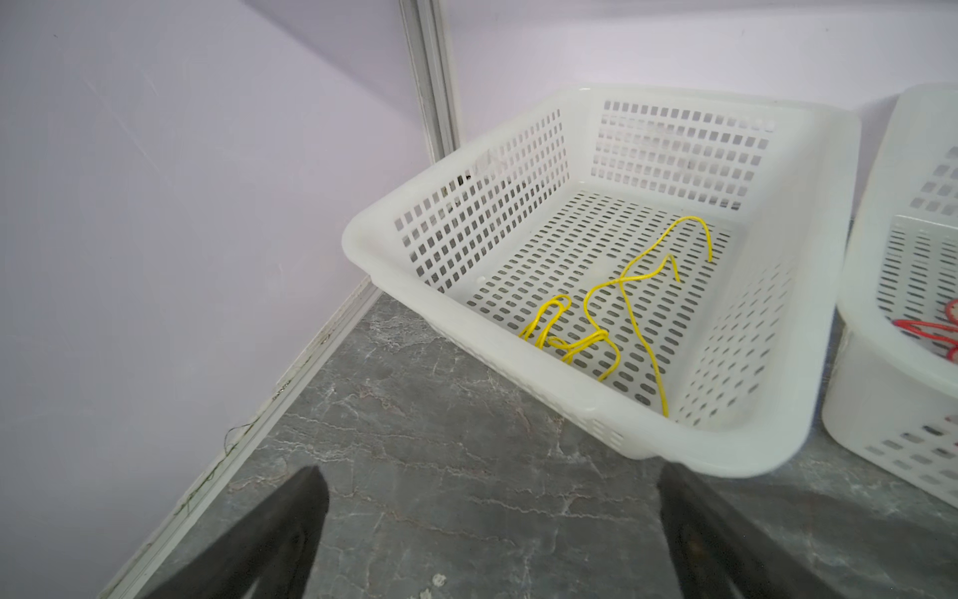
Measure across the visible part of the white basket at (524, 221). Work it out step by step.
Physical size ≈ 27.7 cm
Edge pixels: (350, 222), (834, 300)
Size in the image = √((834 - 350)² + (300 - 222)²) = 490 px
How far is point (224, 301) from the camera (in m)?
0.279
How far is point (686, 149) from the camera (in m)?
0.355
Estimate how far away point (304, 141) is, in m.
0.315
